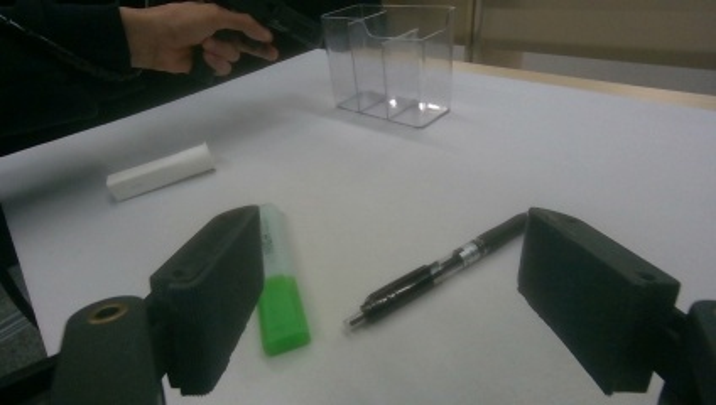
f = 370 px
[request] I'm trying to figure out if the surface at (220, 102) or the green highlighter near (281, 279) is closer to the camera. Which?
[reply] the green highlighter near (281, 279)
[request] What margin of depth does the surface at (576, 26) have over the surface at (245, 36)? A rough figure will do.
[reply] 106cm
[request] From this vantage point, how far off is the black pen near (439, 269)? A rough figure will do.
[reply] 21cm
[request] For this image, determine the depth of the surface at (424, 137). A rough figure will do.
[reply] 36cm
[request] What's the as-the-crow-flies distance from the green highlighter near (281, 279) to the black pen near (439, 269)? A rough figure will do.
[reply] 9cm
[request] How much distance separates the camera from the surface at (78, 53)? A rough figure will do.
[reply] 33cm
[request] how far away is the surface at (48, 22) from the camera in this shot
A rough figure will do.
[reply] 32cm
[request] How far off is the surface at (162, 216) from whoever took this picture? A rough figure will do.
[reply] 30cm
